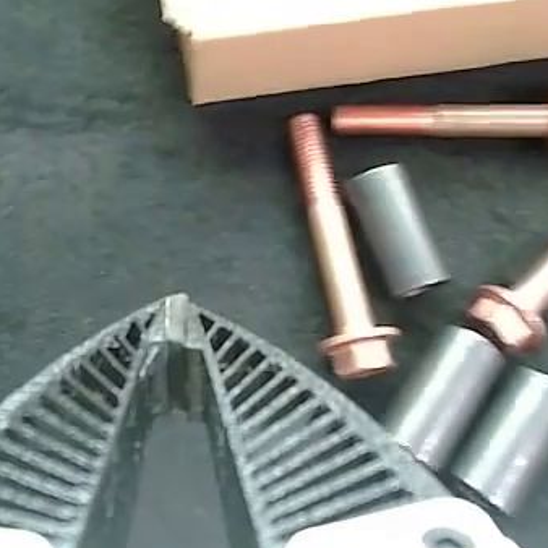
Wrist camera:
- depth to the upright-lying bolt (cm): 20
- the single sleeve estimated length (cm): 4
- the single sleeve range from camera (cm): 20
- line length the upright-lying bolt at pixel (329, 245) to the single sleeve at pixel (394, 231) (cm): 2
